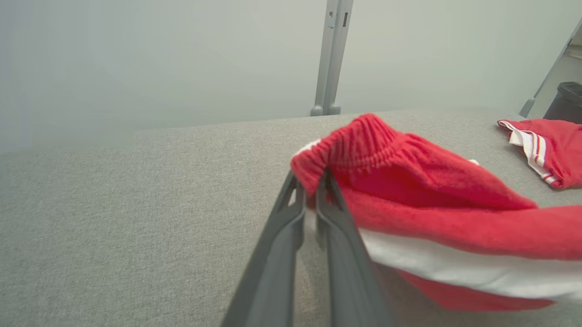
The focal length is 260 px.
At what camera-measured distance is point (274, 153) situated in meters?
0.370

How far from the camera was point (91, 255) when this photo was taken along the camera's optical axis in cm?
23.8

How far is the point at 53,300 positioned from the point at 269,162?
0.810 feet

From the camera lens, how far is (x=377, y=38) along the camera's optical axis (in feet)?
2.328

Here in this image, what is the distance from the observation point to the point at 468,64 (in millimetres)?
838

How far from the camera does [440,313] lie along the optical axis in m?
0.216

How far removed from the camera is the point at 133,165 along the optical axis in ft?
1.109

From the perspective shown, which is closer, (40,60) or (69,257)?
(69,257)

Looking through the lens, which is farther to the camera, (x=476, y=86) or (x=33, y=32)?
(x=476, y=86)

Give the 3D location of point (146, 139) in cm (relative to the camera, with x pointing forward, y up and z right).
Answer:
(39.2, 3.7, -21.7)

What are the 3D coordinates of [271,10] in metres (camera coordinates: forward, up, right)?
(0.600, 0.365, -0.045)

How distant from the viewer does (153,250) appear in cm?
24.4

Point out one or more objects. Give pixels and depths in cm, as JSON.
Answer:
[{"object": "red garment", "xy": [570, 152], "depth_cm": 38.3}]

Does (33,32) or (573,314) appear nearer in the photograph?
(573,314)

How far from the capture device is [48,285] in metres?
0.216

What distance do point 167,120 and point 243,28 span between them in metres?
0.316

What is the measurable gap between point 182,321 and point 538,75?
1.398 meters

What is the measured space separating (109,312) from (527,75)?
1386mm
